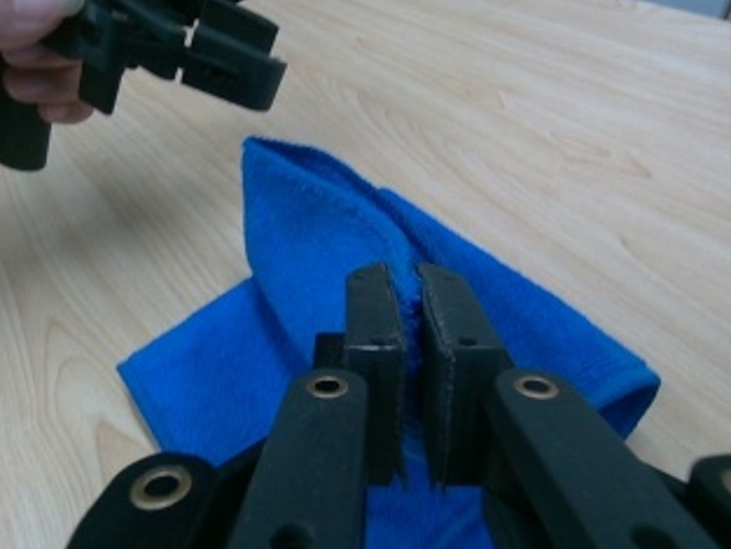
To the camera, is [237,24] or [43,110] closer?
[43,110]

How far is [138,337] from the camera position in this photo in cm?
23.4

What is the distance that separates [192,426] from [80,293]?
0.375ft

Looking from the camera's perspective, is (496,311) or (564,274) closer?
(496,311)

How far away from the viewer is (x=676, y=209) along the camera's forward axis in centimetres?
25.1

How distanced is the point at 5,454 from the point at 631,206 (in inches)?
11.94

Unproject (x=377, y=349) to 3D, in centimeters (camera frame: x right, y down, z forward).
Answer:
(0.2, 1.1, 7.3)

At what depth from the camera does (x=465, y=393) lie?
0.239ft

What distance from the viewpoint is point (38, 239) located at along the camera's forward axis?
0.947ft

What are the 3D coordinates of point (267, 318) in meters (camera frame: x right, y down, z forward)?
(-0.042, 0.019, 0.218)

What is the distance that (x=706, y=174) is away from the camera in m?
0.265

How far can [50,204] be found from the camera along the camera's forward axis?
0.310m

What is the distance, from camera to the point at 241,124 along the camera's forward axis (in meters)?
0.346

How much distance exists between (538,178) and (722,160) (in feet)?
0.317

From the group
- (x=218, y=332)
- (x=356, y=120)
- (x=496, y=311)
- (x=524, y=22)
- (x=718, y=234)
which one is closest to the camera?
(x=496, y=311)

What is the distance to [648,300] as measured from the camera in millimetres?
218

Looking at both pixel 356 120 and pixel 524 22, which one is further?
pixel 524 22

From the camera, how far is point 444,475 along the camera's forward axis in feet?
0.246

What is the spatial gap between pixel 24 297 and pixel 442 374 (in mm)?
264

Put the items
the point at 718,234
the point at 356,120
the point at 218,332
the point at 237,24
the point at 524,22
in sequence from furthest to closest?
the point at 524,22, the point at 356,120, the point at 237,24, the point at 718,234, the point at 218,332

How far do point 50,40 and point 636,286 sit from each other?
0.259m

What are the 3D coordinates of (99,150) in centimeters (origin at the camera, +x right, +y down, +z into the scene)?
(-18.4, -8.6, 34.6)
